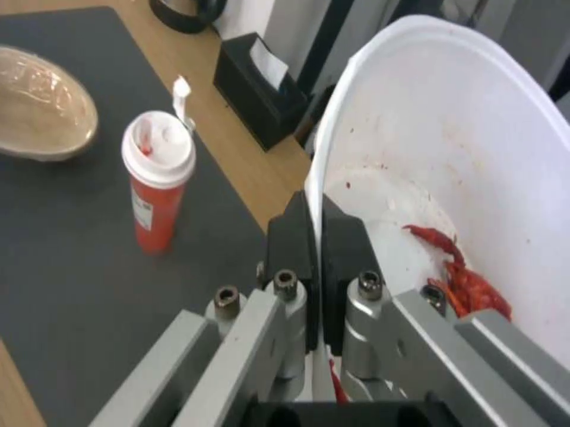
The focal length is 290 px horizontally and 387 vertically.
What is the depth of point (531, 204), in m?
0.187
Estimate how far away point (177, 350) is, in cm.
7.0
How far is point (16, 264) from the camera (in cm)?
40.9
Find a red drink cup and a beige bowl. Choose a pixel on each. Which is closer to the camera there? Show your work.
Red drink cup: pixel (156, 184), depth ≈ 35.8 cm
Beige bowl: pixel (42, 125), depth ≈ 47.8 cm
Comparison: 35.8 < 47.8
Answer: red drink cup
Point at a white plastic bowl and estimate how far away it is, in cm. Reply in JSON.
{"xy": [475, 130], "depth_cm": 19.2}
